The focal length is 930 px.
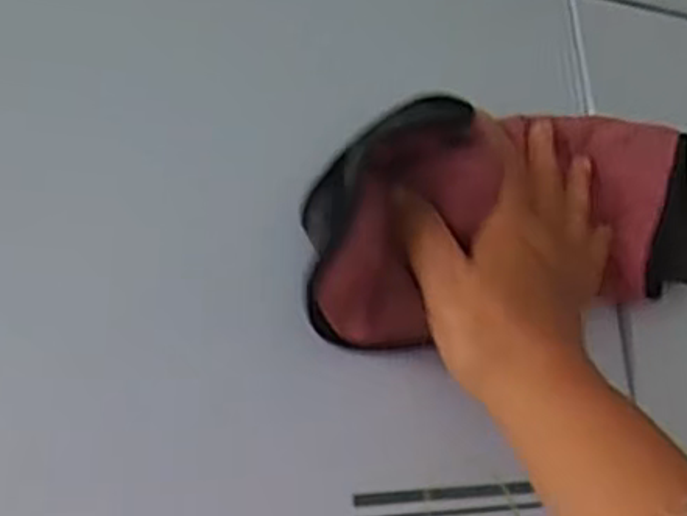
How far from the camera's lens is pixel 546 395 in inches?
15.24

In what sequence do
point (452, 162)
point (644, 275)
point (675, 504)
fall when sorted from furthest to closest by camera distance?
point (644, 275) → point (452, 162) → point (675, 504)

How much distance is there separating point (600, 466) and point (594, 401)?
1.19 inches

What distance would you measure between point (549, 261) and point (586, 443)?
9.0 cm

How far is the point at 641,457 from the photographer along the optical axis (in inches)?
14.21

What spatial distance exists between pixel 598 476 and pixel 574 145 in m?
0.22

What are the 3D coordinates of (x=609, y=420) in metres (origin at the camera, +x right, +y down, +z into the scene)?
(0.107, 0.065, 0.375)

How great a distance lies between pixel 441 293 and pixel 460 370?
35 mm

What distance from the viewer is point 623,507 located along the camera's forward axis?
0.35 m

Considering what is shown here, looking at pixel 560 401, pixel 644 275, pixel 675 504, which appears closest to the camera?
pixel 675 504

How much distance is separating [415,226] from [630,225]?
143 millimetres

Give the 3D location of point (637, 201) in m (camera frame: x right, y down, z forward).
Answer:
(0.159, -0.030, 0.507)

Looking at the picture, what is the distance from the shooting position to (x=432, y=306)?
0.42 m

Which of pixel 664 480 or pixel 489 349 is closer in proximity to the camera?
pixel 664 480

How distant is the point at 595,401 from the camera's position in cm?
38.5

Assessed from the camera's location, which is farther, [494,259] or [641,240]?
[641,240]

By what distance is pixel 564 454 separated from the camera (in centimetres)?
37.2

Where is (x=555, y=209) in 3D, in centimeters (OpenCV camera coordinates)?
(10.8, -2.4, 47.5)

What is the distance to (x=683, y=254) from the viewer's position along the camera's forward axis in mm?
525

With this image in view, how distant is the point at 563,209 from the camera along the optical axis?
48.1cm

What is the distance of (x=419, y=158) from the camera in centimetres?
44.0

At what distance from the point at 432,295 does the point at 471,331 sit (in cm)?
2.4

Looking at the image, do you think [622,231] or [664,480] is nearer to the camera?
[664,480]
